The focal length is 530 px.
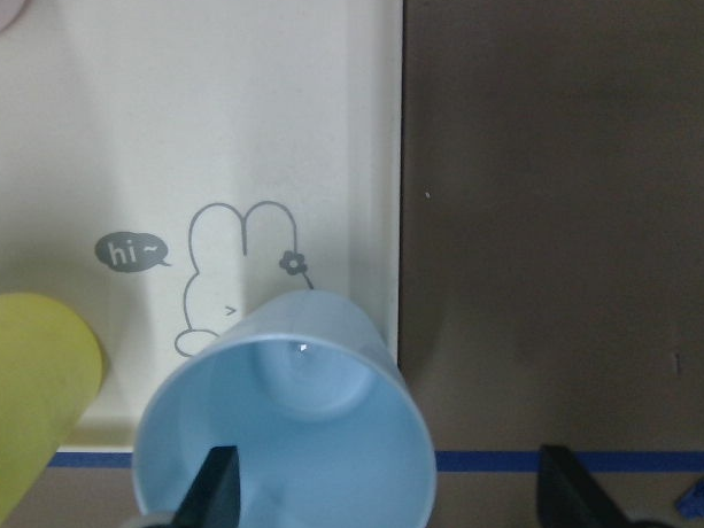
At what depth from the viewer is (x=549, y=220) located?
204 millimetres

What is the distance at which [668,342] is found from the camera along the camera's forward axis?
0.213 metres

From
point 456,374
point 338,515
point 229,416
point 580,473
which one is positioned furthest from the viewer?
point 456,374

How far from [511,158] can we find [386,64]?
0.189 feet

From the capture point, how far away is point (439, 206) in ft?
0.669

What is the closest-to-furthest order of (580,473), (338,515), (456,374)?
(580,473)
(338,515)
(456,374)

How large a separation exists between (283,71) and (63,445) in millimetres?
179

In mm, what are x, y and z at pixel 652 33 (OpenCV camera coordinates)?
(107, -82, 189)

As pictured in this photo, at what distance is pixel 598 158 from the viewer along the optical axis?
0.651 ft

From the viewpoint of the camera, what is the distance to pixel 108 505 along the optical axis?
233 mm

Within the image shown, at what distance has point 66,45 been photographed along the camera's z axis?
0.192 metres

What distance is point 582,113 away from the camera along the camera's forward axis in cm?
19.5

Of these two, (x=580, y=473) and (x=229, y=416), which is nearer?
(x=580, y=473)

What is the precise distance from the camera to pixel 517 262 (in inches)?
8.17

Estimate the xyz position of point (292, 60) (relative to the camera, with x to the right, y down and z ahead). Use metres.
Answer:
(-0.021, -0.073, 0.191)

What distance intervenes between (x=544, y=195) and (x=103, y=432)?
203mm

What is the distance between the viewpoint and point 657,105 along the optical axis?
7.64 inches

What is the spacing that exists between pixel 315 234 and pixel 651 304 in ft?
0.445

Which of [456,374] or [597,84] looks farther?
[456,374]

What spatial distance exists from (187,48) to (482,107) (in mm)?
109

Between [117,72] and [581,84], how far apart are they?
0.168 m

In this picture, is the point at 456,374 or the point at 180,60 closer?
the point at 180,60

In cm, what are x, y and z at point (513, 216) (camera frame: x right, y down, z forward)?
(6.2, -1.8, 20.4)
